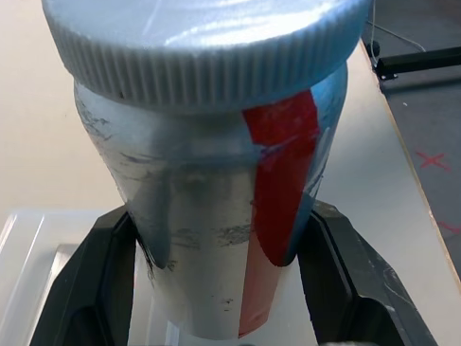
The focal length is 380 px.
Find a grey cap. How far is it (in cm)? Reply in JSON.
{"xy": [168, 41], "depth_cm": 5.6}
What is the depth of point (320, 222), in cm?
10.8
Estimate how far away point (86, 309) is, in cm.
8.6
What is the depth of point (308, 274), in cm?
11.4
